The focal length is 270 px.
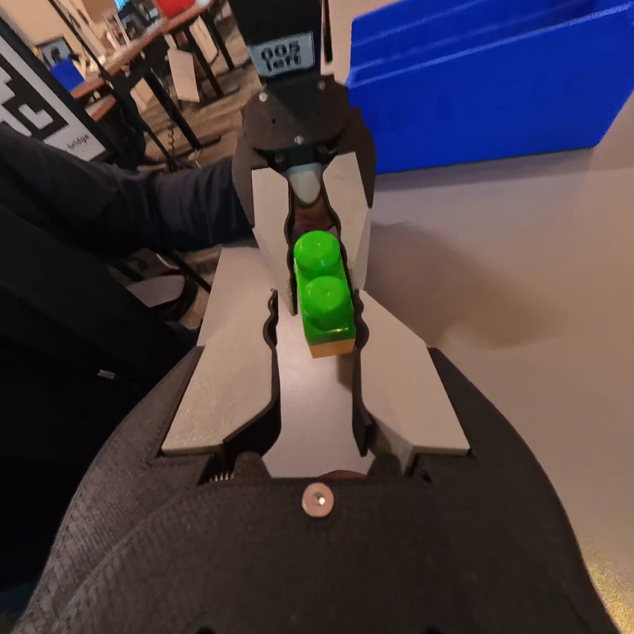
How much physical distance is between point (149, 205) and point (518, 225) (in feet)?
1.425

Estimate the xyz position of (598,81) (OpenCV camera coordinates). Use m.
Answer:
(0.222, -0.186, 0.210)

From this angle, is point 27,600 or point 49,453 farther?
point 27,600

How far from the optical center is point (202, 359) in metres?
0.087

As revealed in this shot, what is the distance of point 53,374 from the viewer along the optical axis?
0.823 ft

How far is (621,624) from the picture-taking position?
4.65 inches

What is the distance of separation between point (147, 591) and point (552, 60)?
0.355 meters

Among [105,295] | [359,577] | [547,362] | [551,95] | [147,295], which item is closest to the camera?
[359,577]

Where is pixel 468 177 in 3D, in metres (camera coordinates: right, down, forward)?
(0.162, -0.150, 0.285)

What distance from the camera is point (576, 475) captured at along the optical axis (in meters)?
0.146

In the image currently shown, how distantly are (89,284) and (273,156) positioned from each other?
27.1cm

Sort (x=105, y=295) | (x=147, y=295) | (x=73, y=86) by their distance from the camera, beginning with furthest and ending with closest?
(x=73, y=86) > (x=147, y=295) > (x=105, y=295)

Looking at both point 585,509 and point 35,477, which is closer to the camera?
point 585,509

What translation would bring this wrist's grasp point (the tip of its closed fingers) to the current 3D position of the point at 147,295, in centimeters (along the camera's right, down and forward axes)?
(-36.4, -3.2, 41.9)

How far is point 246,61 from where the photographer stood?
3794mm

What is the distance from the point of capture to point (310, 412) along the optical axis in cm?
21.2

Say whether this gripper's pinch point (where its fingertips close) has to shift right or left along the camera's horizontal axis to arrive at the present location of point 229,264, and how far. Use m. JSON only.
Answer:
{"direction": "left", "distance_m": 0.112}

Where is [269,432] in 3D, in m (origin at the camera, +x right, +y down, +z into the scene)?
(-0.013, 0.032, 0.073)

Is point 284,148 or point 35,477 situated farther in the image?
point 35,477

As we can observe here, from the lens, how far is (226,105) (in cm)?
320.4

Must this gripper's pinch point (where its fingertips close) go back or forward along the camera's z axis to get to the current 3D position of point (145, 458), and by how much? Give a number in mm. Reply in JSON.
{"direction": "back", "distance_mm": 93}

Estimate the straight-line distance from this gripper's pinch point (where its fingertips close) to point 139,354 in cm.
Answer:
28.8

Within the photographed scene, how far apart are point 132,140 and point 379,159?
88.42 inches

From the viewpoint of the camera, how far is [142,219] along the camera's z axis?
37.0 cm

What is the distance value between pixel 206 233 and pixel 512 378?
0.371 m

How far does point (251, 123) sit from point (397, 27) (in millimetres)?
339

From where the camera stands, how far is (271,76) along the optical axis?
180mm
